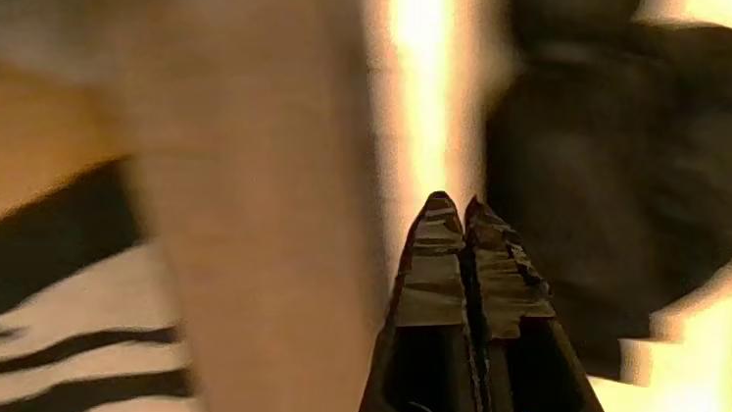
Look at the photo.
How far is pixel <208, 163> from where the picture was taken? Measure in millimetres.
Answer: Approx. 627 mm
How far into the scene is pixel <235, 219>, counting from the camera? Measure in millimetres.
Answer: Approx. 648 mm
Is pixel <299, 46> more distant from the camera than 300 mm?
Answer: Yes
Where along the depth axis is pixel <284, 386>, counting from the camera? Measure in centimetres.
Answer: Approx. 71.8 cm
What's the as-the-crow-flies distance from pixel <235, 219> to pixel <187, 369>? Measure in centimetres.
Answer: Approx. 18.5 cm
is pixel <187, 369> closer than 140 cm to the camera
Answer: Yes
